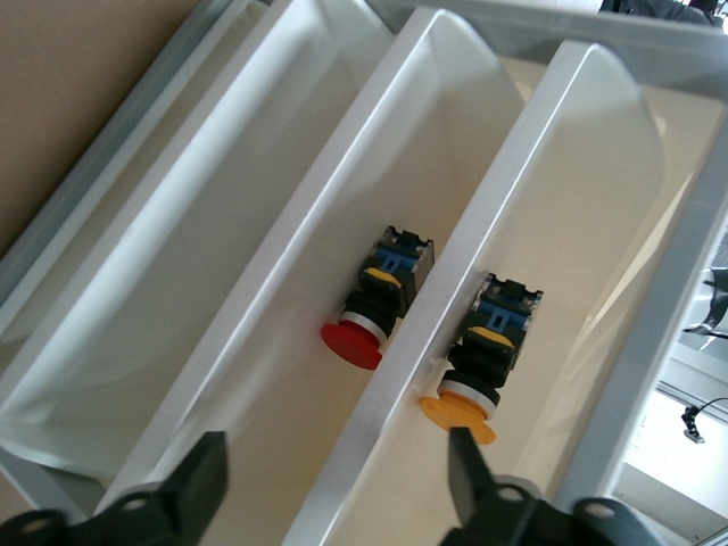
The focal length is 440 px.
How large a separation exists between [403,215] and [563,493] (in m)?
0.155

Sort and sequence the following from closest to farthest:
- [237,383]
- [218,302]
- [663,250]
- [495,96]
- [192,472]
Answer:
[192,472]
[663,250]
[237,383]
[495,96]
[218,302]

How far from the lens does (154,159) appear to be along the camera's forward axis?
223 mm

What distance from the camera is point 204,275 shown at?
226 millimetres

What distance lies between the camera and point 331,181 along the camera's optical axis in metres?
0.173

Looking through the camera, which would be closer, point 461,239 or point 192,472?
point 192,472

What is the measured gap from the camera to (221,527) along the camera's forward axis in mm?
193

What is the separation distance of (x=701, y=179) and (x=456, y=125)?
0.118m

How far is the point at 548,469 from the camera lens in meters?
0.141

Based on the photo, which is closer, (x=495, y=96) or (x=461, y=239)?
(x=461, y=239)

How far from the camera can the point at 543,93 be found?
0.171 m

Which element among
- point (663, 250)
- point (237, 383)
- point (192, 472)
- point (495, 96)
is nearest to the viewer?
point (192, 472)

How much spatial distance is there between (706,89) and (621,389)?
11.8 centimetres

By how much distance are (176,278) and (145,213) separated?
38 millimetres

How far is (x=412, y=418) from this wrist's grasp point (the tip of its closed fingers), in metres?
0.049

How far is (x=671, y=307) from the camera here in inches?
5.37

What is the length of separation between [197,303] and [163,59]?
0.136 meters

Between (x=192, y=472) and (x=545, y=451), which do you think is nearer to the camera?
(x=192, y=472)

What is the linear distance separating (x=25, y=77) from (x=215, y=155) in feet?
0.327

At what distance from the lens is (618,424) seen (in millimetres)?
129

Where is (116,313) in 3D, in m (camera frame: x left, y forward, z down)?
(0.112, 0.196, 0.016)

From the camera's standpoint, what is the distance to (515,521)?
0.098m

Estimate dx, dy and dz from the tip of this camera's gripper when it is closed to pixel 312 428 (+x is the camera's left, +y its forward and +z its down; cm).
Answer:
(2.3, 9.7, 2.7)

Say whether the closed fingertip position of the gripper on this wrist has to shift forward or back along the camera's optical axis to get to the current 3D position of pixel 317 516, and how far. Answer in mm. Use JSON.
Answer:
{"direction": "back", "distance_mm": 27}

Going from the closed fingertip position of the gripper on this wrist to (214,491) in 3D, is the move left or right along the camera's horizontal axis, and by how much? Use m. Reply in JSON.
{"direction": "left", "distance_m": 0.039}

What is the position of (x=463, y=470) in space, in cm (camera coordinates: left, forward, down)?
(-2.8, 12.7, 5.6)

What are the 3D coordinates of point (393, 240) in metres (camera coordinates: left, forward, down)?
(-0.013, 0.231, -0.020)
